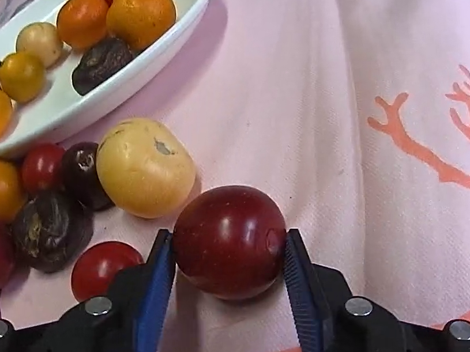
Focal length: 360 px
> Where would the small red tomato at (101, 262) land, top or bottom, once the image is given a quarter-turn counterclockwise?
bottom
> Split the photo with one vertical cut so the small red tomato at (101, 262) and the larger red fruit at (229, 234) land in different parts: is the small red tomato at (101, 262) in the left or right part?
left
